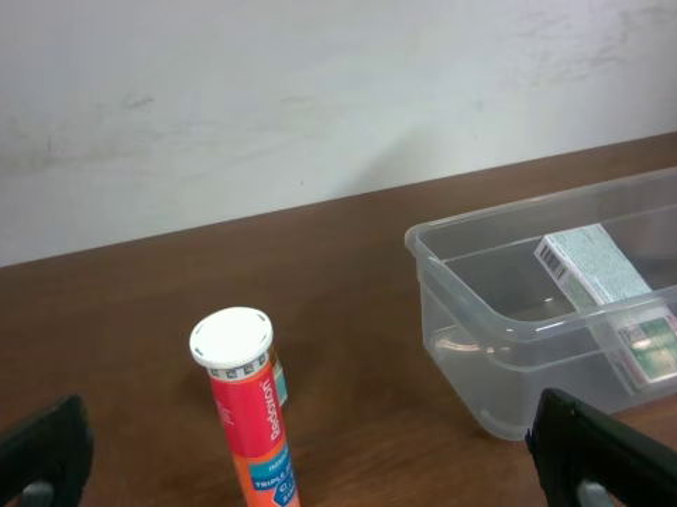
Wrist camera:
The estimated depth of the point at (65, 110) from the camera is 50.9 cm.
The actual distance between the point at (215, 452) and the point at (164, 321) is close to 17.0 cm.
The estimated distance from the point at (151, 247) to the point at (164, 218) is 4.5 cm.
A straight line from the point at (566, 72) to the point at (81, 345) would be 71.8 cm long.
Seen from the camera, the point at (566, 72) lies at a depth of 67.7 cm.
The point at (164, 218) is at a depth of 59.5 cm.
